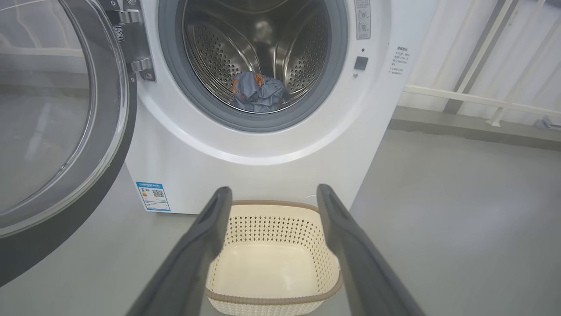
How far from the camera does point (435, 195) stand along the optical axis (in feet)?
2.580

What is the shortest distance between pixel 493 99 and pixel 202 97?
1.715m

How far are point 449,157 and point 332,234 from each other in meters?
1.238

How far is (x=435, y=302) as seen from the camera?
47.5 cm

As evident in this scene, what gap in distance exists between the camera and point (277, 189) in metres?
0.541

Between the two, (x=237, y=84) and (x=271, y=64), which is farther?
(x=271, y=64)

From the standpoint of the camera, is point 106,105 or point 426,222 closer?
point 106,105

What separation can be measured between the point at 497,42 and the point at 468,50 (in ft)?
0.470

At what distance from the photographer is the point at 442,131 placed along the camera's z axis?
1266mm

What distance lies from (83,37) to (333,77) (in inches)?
14.26

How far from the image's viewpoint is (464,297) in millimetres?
485

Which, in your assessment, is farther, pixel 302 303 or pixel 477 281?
pixel 477 281

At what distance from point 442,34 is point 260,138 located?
4.170ft

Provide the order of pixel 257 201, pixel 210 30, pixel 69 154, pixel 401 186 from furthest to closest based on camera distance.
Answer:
1. pixel 401 186
2. pixel 210 30
3. pixel 257 201
4. pixel 69 154

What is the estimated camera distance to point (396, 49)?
35.8 centimetres

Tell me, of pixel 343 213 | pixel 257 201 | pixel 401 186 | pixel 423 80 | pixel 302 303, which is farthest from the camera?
pixel 423 80

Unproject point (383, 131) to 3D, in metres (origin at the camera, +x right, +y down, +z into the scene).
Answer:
(0.215, -0.046, 0.445)

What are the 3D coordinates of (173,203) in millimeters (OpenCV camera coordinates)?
(-282, 135, 567)

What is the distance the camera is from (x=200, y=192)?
1.780 feet

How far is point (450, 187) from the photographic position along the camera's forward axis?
83.1 cm

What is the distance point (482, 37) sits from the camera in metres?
1.108

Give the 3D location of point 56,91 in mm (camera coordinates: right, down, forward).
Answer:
(-247, -69, 224)

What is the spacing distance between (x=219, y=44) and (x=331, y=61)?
408mm
